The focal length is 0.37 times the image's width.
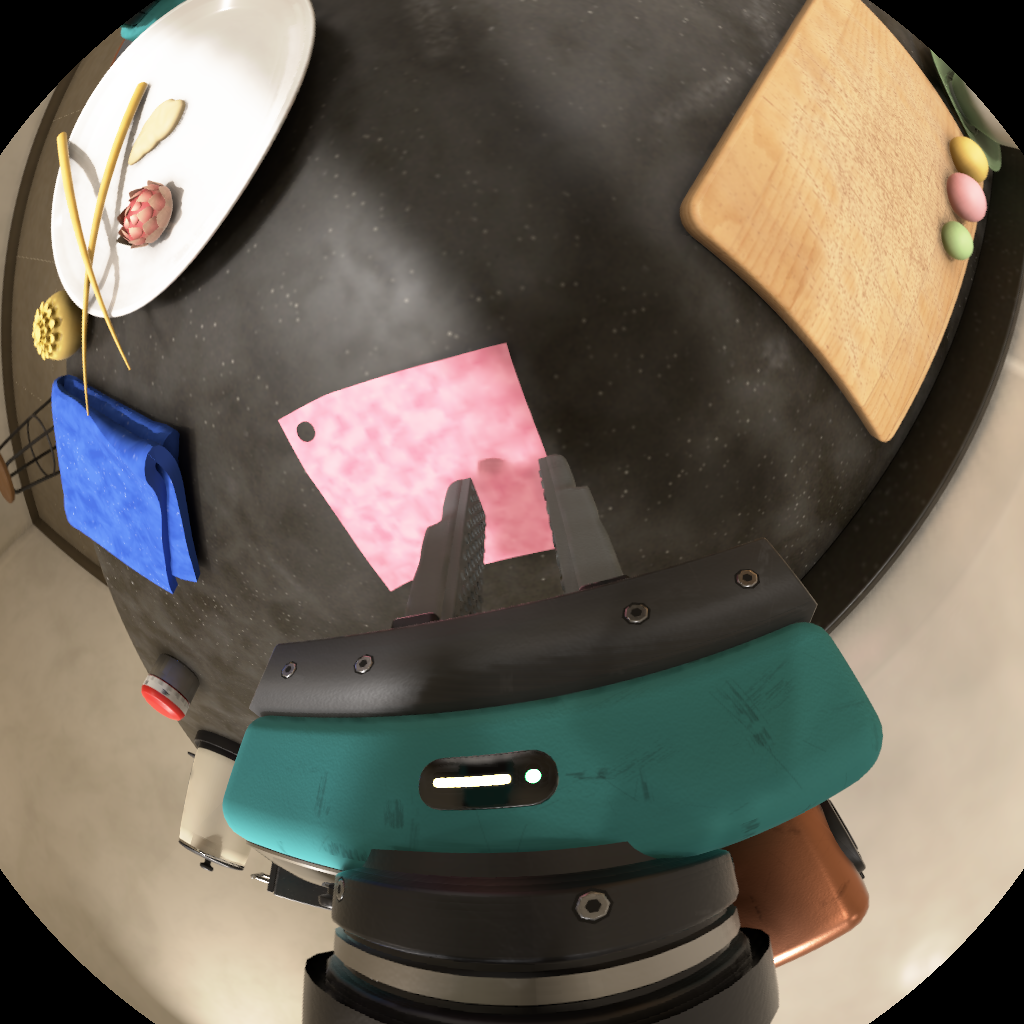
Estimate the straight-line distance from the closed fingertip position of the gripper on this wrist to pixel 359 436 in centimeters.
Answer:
7.7

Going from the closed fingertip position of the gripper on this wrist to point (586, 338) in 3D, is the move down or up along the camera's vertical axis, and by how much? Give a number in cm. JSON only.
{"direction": "up", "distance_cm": 6.4}

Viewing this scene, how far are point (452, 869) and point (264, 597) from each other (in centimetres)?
26.1

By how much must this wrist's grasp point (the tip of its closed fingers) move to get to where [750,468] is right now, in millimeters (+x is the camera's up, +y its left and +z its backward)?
(15, -133, -28)

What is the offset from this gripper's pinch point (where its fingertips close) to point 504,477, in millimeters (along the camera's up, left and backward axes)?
(7, 3, -27)

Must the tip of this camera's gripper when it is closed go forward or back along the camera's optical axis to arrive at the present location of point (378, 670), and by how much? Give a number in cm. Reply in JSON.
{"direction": "back", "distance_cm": 9.1}

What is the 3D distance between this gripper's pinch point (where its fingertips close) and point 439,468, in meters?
0.043

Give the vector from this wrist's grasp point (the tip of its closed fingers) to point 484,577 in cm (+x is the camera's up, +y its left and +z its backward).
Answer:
(-4.7, 1.5, -6.2)

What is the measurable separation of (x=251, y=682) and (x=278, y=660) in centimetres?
34.1

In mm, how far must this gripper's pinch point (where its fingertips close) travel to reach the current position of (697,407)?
99

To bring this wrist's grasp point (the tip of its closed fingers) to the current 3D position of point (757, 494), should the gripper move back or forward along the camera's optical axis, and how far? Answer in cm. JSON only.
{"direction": "forward", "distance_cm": 3.7}

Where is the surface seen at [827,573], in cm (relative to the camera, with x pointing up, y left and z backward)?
(-4.6, -23.5, -20.9)

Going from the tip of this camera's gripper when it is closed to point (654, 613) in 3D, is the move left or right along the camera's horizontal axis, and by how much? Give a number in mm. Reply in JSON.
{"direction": "right", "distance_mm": 24}

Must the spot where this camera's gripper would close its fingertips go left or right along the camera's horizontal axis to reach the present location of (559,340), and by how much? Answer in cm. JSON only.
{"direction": "right", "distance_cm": 2.0}

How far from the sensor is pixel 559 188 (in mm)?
110

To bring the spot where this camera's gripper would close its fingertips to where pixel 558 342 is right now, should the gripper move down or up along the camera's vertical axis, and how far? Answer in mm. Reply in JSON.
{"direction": "up", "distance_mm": 62}

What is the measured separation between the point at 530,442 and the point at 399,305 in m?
0.084

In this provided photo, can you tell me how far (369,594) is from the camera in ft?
0.726

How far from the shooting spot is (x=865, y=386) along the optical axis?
135 millimetres

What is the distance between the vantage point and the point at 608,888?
23mm
